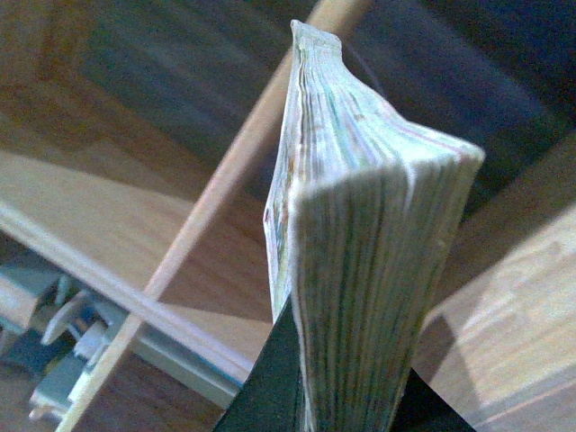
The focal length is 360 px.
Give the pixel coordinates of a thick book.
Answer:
[369,233]

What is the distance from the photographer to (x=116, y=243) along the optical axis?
15.46 inches

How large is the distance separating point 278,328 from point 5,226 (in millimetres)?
398

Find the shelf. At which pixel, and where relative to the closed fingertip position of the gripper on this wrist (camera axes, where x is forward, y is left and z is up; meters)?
(90, 208), offset (0.302, 0.231, 0.036)

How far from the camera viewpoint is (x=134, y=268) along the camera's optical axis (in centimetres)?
38.6

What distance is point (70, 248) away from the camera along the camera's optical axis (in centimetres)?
36.6

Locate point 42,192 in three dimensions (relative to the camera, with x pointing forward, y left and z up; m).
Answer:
(0.389, 0.268, 0.030)

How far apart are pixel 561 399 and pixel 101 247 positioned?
0.460 m

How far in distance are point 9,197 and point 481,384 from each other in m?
0.538

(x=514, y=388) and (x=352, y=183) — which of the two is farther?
(x=514, y=388)

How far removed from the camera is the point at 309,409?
0.217 ft

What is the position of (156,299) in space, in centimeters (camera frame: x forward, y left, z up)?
(38.4, 14.1, -8.5)

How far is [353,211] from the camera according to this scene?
0.061m

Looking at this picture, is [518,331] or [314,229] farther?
[518,331]

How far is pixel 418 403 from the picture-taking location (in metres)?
0.061

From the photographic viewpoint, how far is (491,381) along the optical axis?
37.5 cm

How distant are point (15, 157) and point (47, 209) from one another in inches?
3.09

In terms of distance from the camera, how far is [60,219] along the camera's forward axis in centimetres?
37.9

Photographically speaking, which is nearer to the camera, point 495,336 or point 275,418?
point 275,418
